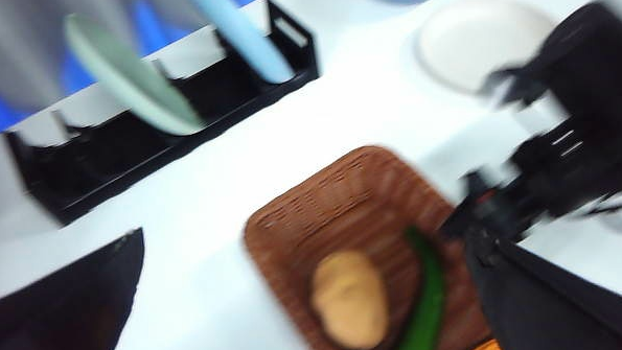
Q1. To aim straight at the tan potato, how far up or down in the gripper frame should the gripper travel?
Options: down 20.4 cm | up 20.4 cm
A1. down 20.4 cm

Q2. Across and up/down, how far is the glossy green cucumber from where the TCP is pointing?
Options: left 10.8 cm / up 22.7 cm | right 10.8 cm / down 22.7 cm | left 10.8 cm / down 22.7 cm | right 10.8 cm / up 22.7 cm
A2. right 10.8 cm / down 22.7 cm

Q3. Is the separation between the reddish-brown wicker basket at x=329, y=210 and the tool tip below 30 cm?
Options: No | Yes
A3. No

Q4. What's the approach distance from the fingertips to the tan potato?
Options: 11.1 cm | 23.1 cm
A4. 23.1 cm

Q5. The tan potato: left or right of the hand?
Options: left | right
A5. right

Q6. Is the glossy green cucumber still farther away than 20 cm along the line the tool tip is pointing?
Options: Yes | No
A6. Yes

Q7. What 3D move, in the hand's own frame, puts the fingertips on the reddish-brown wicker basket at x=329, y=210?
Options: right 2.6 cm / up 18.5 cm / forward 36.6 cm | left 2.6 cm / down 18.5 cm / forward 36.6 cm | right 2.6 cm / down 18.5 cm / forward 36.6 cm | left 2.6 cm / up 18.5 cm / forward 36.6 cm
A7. right 2.6 cm / down 18.5 cm / forward 36.6 cm

